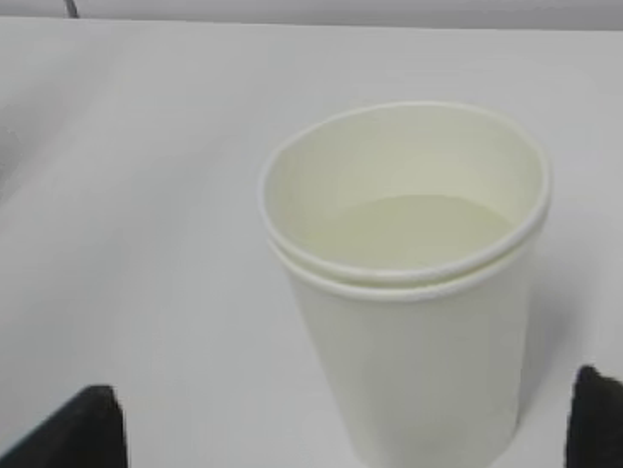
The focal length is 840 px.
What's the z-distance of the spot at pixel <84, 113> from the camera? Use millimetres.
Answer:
470 millimetres.
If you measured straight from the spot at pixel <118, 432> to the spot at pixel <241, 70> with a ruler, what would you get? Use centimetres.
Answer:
38.1 centimetres.
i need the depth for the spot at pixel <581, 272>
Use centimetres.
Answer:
30.1 centimetres.
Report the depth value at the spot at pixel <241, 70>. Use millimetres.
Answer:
479 millimetres.
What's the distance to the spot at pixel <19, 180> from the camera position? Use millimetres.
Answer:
426 millimetres.
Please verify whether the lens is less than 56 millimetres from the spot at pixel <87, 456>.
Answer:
Nope.
